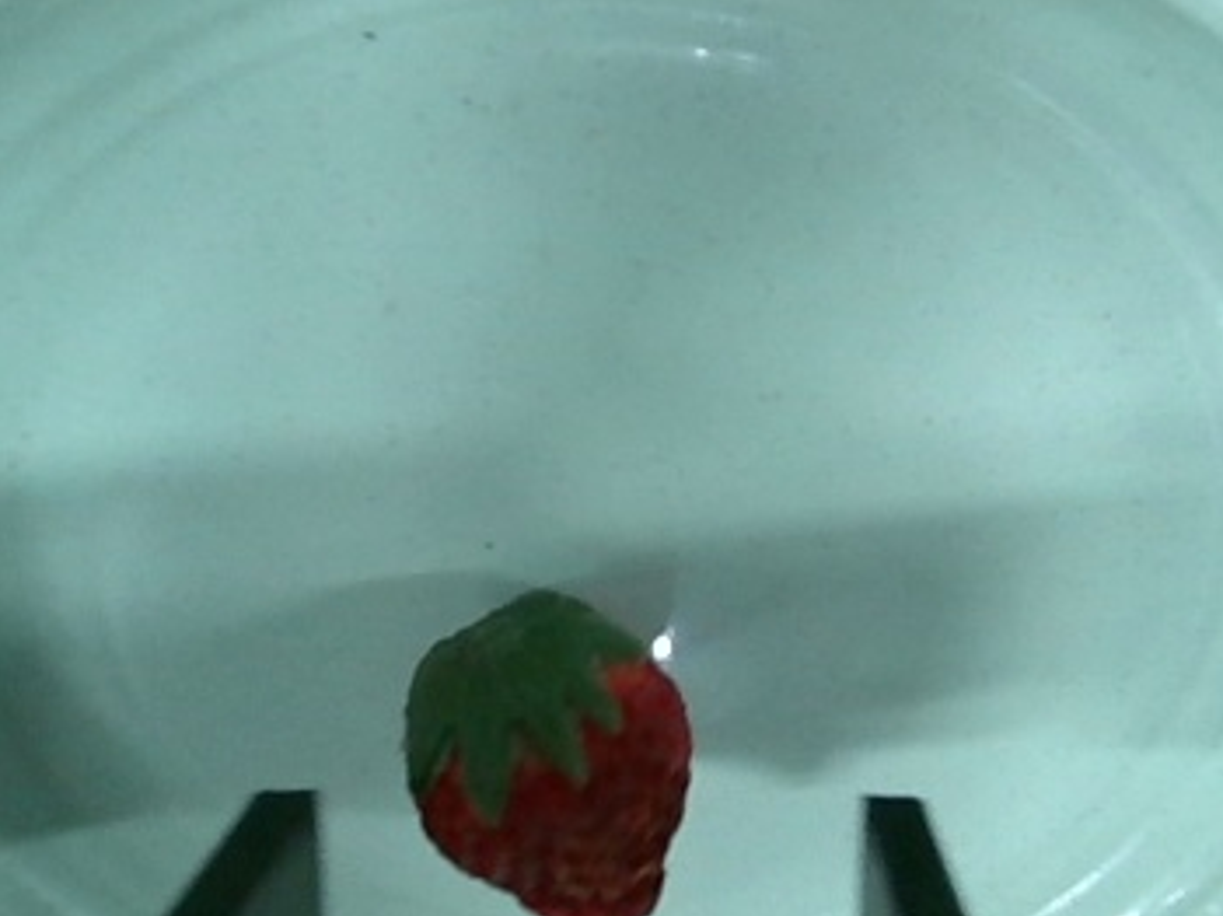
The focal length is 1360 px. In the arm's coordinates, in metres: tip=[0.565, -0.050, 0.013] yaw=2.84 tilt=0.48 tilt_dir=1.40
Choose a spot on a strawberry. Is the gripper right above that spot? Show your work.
Strawberry: pixel (550, 746)
Going straight down, the gripper lands at: (589, 856)
Offset right in the picture ≈ -0.003 m
Offset up in the picture ≈ 0.024 m
Picture right, in the arm's axes = (cos(yaw), sin(yaw)) = (cos(2.84), sin(2.84)) = (-0.955, 0.297)
Picture up, in the arm's axes = (-sin(yaw), cos(yaw)) = (-0.297, -0.955)
Move = offset right × picture right + offset up × picture up = -0.003 × (-0.955, 0.297) + 0.024 × (-0.297, -0.955) = (-0.004, -0.024) m
Target = tip + move = (0.565, -0.050) + (-0.004, -0.024) = (0.561, -0.074) m
Distance to move = √((-0.004)² + (-0.024)²) = 0.024 m
Lined up (within 0.02 m)? 0.024 ≥ 0.02, so no
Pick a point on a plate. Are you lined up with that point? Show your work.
Plate: pixel (760, 232)
Going straight down, the gripper lands at: (589, 856)
Offset right in the picture ≈ 0.022 m
Offset up in the picture ≈ 0.073 m
Picture right, in the arm's axes = (cos(yaw), sin(yaw)) = (cos(2.84), sin(2.84)) = (-0.955, 0.297)
Picture up, in the arm's axes = (-sin(yaw), cos(yaw)) = (-0.297, -0.955)
Move = offset right × picture right + offset up × picture up = 0.022 × (-0.955, 0.297) + 0.073 × (-0.297, -0.955) = (-0.043, -0.063) m
Target = tip + move = (0.565, -0.050) + (-0.043, -0.063) = (0.522, -0.113) m
Distance to move = √((-0.043)² + (-0.063)²) = 0.076 m
Lined up (within 0.02 m)? 0.076 ≥ 0.02, so no
